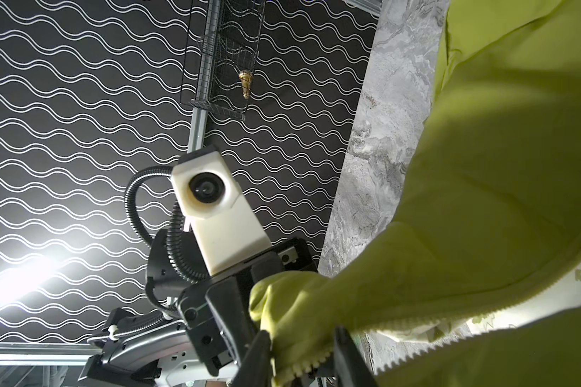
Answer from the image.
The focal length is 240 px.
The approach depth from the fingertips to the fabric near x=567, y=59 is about 15.2 centimetres.
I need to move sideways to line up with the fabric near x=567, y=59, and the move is 21.1 centimetres to the right.
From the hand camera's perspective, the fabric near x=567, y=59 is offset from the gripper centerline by 10.0 centimetres up.
